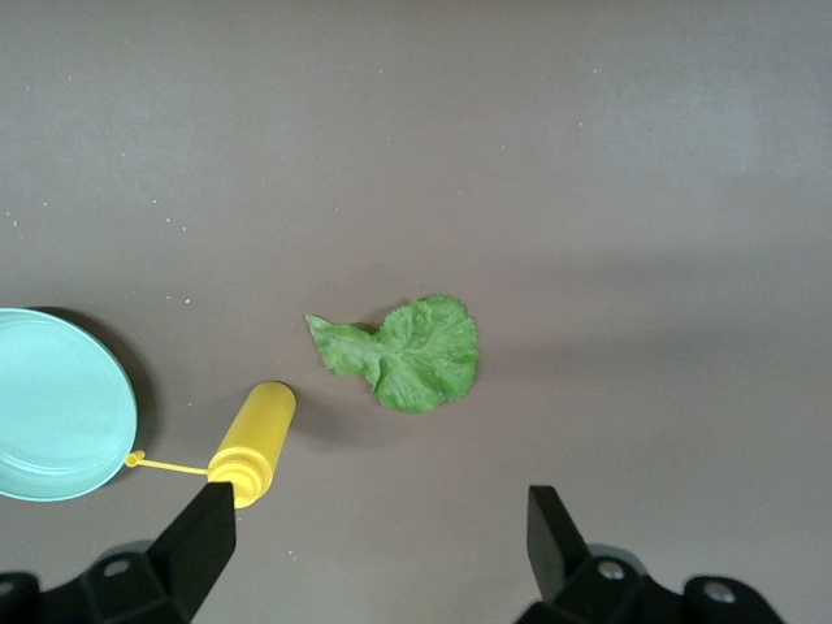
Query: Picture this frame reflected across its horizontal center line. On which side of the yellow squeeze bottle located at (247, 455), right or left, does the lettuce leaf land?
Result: right
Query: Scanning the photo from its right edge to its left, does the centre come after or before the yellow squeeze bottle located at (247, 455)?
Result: before
